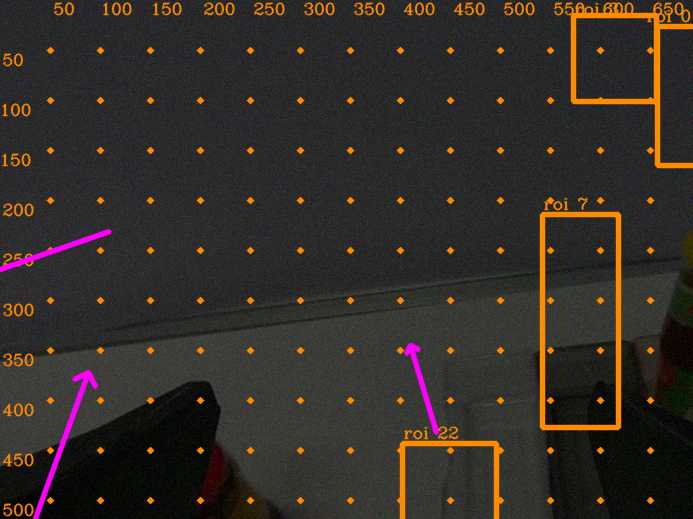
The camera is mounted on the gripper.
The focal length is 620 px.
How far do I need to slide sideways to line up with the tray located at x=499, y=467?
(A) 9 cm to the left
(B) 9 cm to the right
(B)

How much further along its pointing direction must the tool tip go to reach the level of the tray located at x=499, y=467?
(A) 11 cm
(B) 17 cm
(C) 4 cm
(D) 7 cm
(B)

